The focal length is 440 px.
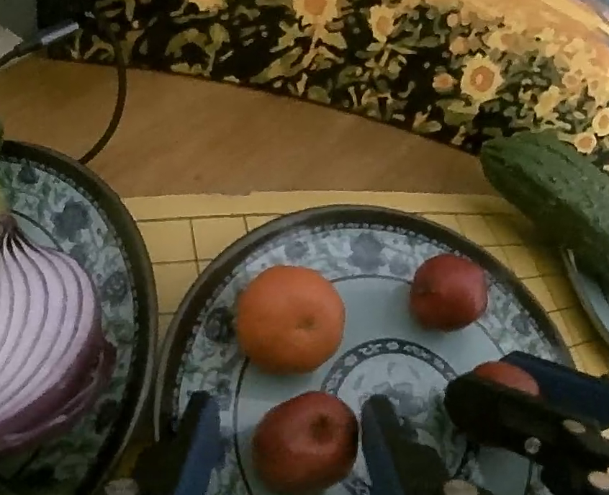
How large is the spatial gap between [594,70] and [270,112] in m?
0.216

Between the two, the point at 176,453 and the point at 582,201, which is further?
the point at 582,201

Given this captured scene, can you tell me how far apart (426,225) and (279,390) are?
0.327ft

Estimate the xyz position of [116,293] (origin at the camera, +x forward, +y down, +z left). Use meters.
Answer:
(0.139, 0.015, 0.064)

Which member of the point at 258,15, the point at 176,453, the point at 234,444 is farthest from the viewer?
the point at 258,15

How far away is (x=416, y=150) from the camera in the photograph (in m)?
0.274

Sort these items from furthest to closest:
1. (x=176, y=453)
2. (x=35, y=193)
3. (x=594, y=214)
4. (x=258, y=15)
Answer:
1. (x=258, y=15)
2. (x=594, y=214)
3. (x=35, y=193)
4. (x=176, y=453)

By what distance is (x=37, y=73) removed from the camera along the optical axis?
22.9cm

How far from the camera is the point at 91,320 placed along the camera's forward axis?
94mm

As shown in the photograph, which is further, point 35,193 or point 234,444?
point 35,193

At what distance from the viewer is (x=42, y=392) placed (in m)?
0.079

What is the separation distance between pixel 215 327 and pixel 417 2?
0.670ft

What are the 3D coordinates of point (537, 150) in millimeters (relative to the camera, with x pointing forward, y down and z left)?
(206, -53, -123)

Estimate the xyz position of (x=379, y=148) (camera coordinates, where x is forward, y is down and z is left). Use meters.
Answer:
(0.263, -0.061, -0.046)

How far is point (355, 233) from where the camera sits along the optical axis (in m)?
0.185

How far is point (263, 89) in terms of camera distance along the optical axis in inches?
10.47

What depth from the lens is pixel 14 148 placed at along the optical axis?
0.155 meters

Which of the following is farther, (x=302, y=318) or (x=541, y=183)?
(x=541, y=183)

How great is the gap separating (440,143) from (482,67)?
0.064 metres

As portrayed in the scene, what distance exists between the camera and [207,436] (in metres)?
0.102

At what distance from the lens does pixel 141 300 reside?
0.444ft

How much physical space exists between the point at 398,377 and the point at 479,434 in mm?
40

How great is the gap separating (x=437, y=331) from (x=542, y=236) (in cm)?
13.2
